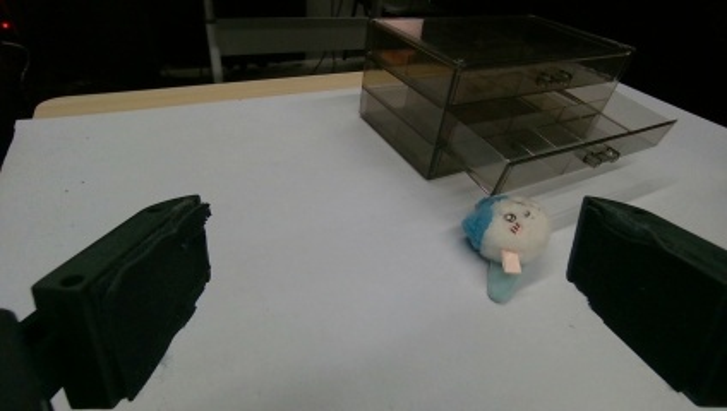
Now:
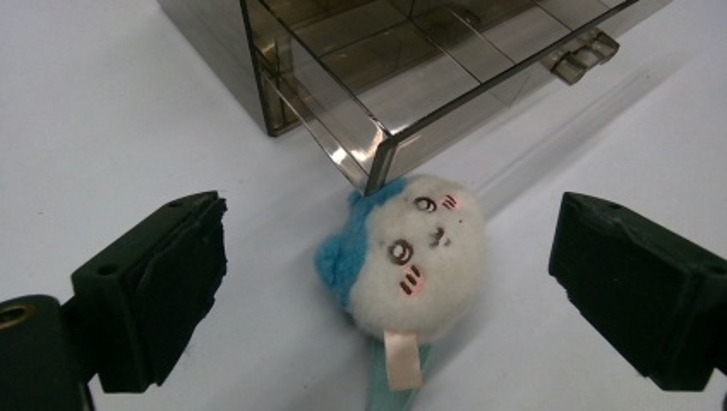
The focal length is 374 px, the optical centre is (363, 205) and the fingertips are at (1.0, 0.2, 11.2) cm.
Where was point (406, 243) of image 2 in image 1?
[513, 214]
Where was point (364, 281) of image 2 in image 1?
[492, 227]
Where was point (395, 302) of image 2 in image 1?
[508, 235]
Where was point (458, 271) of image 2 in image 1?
[538, 229]
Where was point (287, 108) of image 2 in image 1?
[442, 165]
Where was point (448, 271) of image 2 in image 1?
[534, 227]
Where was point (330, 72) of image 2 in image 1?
[482, 137]
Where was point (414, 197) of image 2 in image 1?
[514, 201]
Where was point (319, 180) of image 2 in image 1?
[456, 201]
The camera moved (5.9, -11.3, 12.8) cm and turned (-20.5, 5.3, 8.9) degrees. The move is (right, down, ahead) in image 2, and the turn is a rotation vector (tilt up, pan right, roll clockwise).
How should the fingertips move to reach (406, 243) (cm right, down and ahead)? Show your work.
In image 1: (513, 214)
Lens distortion: small
Corrected for the turn = (513, 214) rotated by (20.5, -5.3, -8.9) degrees = (472, 56)
Shift in y = 56 - 243 = -187 px
Pixels from centre = 56 - 205 = -149 px
Depth = (focal length * move down - pixels from centre * move ahead) / shift = (374 * (-11.3) - (-149) * 12.8) / (-187) = (-4226.2 - (-1907.2)) / (-187) = -2319 / (-187) = 12.4 cm
Right of the camera = (x - centre x) * depth / focal length = (406 - 363) * 12.4 / 374 = 1.4 cm
Down from the camera = (y - centre y) * depth / focal length = (243 - 205) * 12.4 / 374 = 1.3 cm
Offset = (right, down, depth) - fingertips = (1.4, 1.3, 12.4) - (1.0, 0.2, 11.2) = (0.4, 1.1, 1.2) cm
Is that point where the fingertips would close? maybe
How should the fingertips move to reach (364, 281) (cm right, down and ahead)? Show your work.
In image 1: (492, 227)
Lens distortion: small
Corrected for the turn = (492, 227) rotated by (20.5, -5.3, -8.9) degrees = (451, 73)
Shift in y = 73 - 281 = -208 px
Pixels from centre = 73 - 205 = -132 px
Depth = (focal length * move down - pixels from centre * move ahead) / shift = (374 * (-11.3) - (-132) * 12.8) / (-208) = (-4226.2 - (-1689.6)) / (-208) = -2536.6 / (-208) = 12.2 cm
Right of the camera = (x - centre x) * depth / focal length = (364 - 363) * 12.2 / 374 = 0.0 cm
Down from the camera = (y - centre y) * depth / focal length = (281 - 205) * 12.2 / 374 = 2.5 cm
Offset = (right, down, depth) - fingertips = (0.0, 2.5, 12.2) - (1.0, 0.2, 11.2) = (-1.0, 2.3, 1.0) cm
Is that point where the fingertips would close? no
